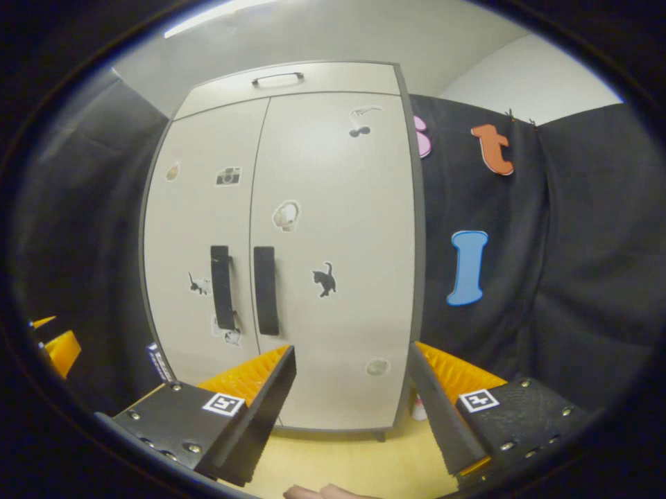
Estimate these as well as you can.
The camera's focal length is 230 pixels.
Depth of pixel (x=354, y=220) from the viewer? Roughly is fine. about 33 centimetres
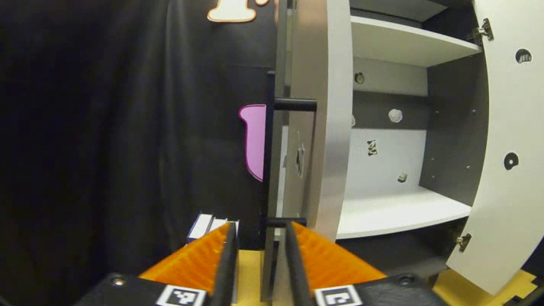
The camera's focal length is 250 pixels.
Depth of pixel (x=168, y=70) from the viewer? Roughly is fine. about 71 centimetres
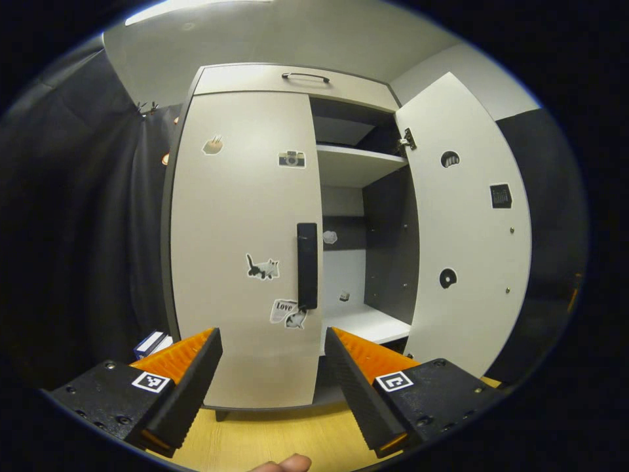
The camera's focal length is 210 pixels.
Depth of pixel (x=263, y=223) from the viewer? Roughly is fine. about 31 centimetres
